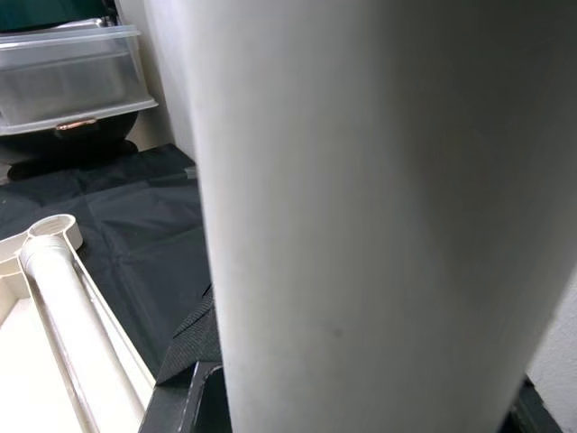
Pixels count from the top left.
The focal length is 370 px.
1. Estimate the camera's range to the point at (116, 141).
Approx. 75.6 centimeters
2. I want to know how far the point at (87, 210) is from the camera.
Approx. 55.3 centimeters
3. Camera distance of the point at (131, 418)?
Approx. 25.0 centimeters
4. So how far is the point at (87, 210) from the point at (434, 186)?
Approx. 60.4 centimeters
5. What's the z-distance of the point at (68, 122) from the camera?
Approx. 66.3 centimeters
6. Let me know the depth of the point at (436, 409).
Approx. 6.1 centimeters
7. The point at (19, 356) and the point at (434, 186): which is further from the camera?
The point at (19, 356)
